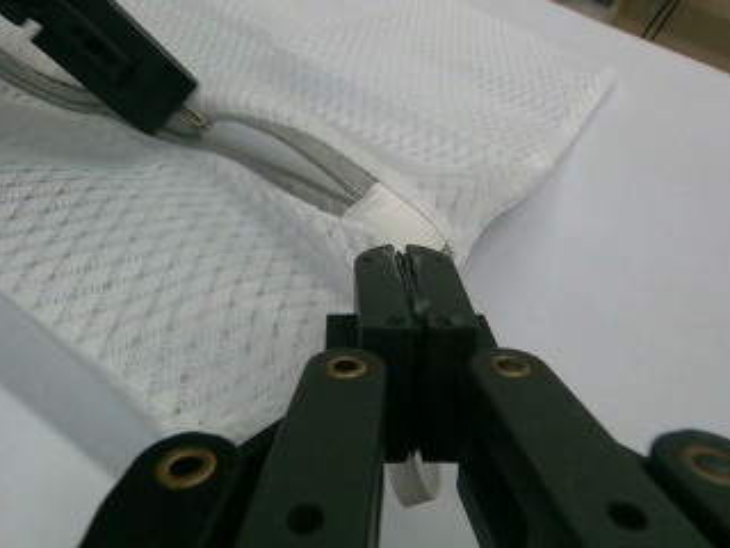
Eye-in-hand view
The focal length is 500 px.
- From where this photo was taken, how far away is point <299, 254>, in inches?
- 6.3 inches.
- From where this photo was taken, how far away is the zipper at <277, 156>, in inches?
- 7.2 inches.
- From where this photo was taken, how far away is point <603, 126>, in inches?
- 11.0 inches.
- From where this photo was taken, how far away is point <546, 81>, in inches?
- 11.9 inches.
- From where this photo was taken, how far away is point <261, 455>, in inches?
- 2.5 inches.
